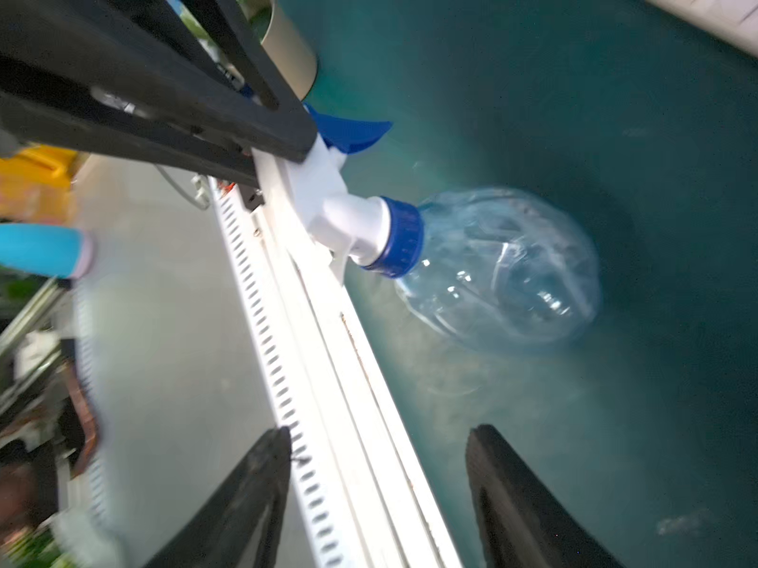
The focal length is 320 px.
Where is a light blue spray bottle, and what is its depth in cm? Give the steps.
Location: (39, 249)
Opposite edges: (1, 265), (7, 223)
Span in the image = √((7 − 1)² + (265 − 223)²) = 42 px
Physical span ≈ 6.7 cm
Distance = focal length × physical span / span in the image = 320 × 6.7 / 42 = 51.0 cm
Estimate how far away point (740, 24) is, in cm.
20.2
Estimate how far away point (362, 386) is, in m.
0.293
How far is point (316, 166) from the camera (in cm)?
11.0
